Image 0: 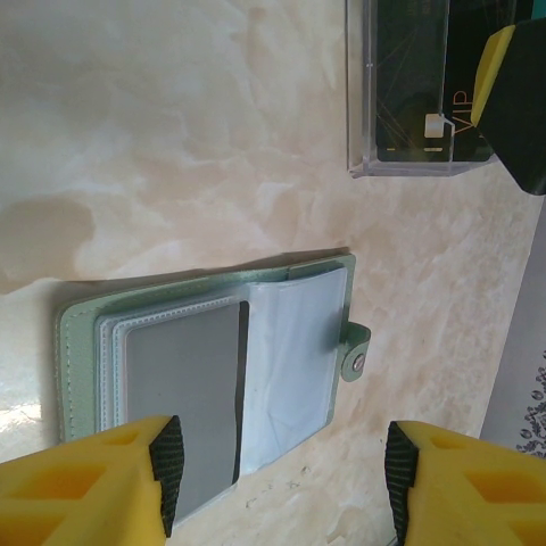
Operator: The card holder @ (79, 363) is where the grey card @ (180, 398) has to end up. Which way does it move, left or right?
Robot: Left.
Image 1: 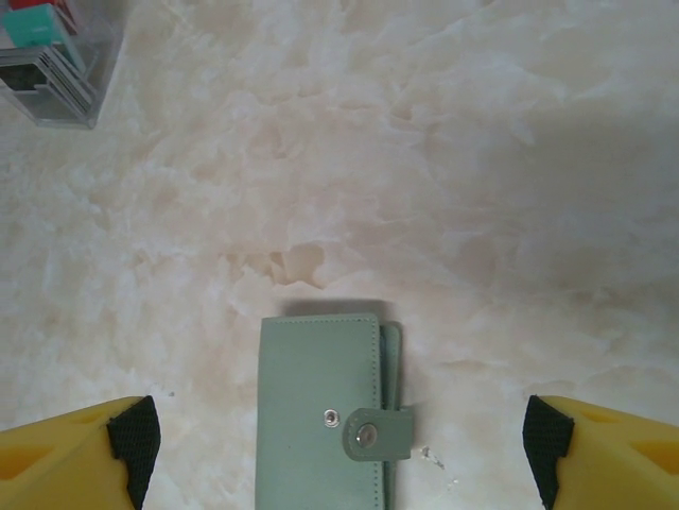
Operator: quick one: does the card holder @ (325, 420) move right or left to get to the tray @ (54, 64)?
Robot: Left.
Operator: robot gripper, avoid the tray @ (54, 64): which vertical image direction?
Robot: Down.
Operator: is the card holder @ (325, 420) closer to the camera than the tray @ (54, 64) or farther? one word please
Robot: Closer.
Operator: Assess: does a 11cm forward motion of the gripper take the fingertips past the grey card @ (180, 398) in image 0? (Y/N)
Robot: Y.
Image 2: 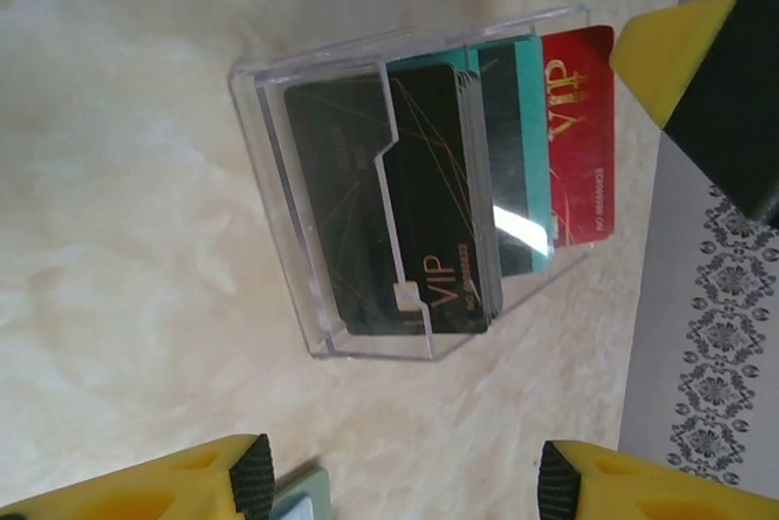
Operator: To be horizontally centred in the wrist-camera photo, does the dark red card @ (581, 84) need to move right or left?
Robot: Left.
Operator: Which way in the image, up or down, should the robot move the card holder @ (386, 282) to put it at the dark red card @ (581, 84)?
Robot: Up.
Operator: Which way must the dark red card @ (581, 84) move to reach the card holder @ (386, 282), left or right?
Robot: Left.
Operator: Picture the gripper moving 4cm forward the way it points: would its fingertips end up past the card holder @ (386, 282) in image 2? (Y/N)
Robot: N.
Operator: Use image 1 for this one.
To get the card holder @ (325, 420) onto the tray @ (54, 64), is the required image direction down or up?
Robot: Up.
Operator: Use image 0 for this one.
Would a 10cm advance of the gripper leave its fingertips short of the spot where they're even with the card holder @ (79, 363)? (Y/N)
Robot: N.
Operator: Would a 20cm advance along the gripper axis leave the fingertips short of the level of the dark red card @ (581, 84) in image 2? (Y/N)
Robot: N.
